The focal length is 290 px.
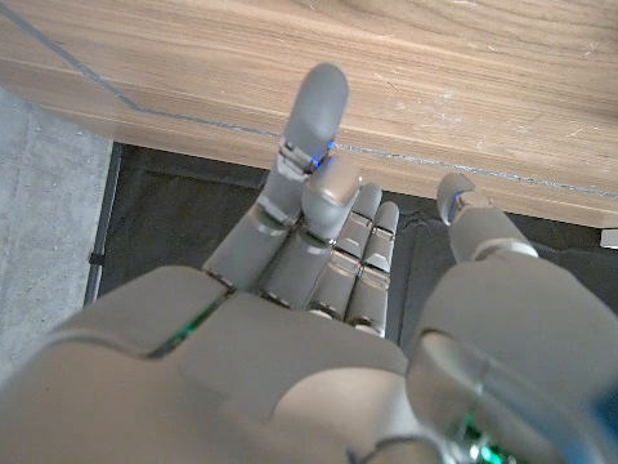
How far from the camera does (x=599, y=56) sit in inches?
7.52

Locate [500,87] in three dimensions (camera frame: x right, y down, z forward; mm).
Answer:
(177, -124, 249)

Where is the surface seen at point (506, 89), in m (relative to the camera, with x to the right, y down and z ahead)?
(0.185, -0.123, 0.250)

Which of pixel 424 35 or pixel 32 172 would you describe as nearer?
pixel 424 35

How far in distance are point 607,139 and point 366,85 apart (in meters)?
0.281

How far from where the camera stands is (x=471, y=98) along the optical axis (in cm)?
27.6

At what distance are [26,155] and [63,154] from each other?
0.073 meters

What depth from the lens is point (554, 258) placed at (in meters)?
0.691

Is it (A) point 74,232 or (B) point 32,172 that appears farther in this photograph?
(A) point 74,232

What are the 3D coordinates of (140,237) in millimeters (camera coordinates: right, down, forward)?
(-412, 15, 782)

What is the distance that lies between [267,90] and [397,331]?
59.4cm

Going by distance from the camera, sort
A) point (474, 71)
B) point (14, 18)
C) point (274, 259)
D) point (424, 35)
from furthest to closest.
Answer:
point (14, 18) → point (474, 71) → point (424, 35) → point (274, 259)

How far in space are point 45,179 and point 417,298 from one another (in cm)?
84.1

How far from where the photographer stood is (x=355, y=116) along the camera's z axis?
1.215 ft

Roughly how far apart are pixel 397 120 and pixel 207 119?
11.89 inches

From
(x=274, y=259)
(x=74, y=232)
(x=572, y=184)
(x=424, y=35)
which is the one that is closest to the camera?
(x=274, y=259)

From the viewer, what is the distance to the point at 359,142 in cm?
44.9

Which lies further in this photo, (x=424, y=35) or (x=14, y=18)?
(x=14, y=18)

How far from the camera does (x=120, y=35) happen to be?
314 millimetres

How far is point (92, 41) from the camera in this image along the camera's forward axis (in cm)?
33.8

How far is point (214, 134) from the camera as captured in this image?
55.3cm

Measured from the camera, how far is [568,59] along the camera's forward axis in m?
0.202

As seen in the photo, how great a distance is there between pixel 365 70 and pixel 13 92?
0.604m
